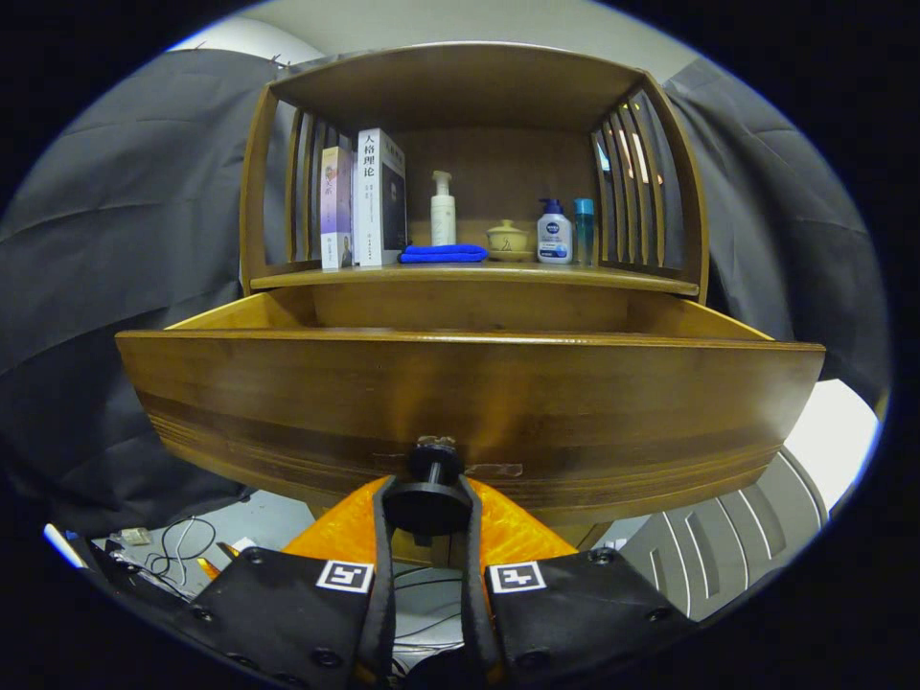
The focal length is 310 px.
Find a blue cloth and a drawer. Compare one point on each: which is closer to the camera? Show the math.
Blue cloth: at (450, 252), depth ≈ 46.3 cm
Drawer: at (616, 401), depth ≈ 12.4 cm
Compare the depths: 12.4 < 46.3
Answer: drawer
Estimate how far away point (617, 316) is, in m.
0.404
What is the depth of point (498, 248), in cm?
49.7
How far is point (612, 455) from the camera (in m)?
0.136
